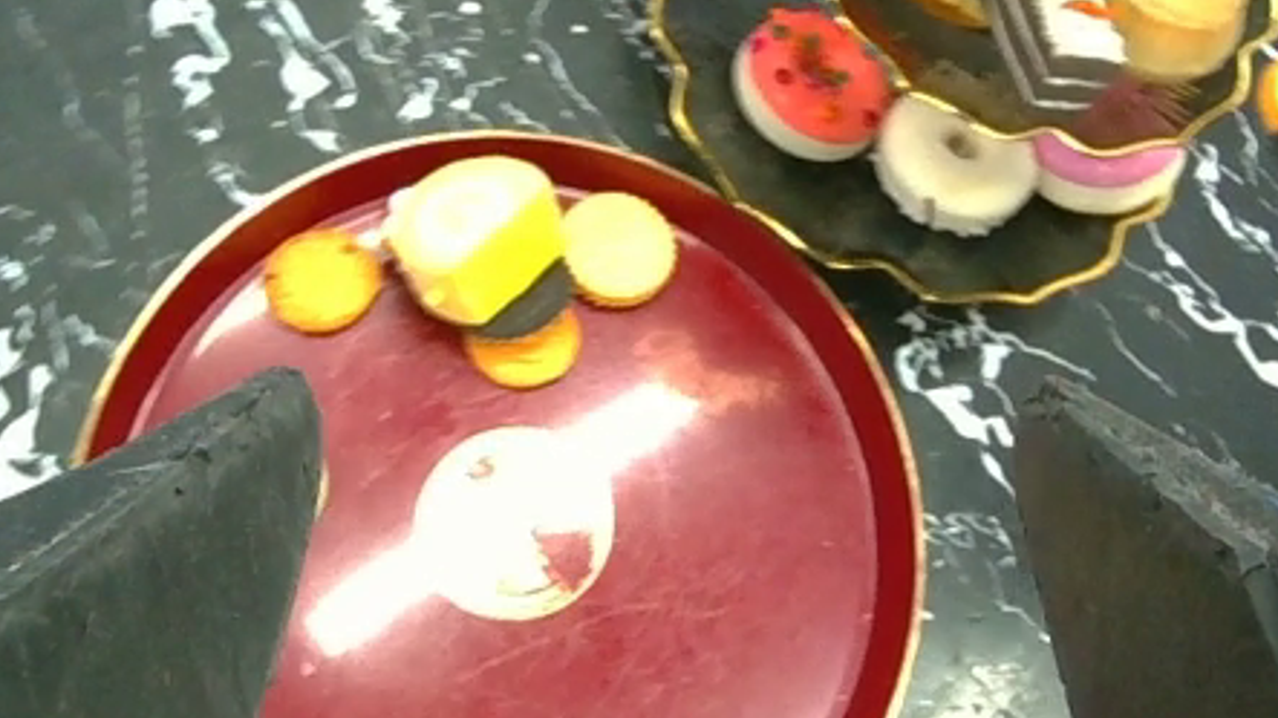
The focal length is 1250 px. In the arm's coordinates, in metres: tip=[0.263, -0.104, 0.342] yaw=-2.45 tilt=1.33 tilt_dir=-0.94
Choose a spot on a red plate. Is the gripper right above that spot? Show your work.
Red plate: pixel (581, 702)
Spot straight below the gripper: (446, 678)
Offset right in the picture ≈ 0.048 m
Offset up in the picture ≈ -0.007 m
Picture right, in the arm's axes = (cos(yaw), sin(yaw)) = (cos(-2.45), sin(-2.45)) = (-0.770, -0.638)
Picture up, in the arm's axes = (-sin(yaw), cos(yaw)) = (0.638, -0.770)
Move = offset right × picture right + offset up × picture up = 0.048 × (-0.770, -0.638) + (-0.007) × (0.638, -0.770) = (-0.041, -0.025) m
Goal = tip + move = (0.263, -0.104) + (-0.041, -0.025) = (0.222, -0.129) m
Length of the move = √((-0.041)² + (-0.025)²) = 0.048 m
Lined up (within 0.02 m)? 0.048 ≥ 0.02, so no
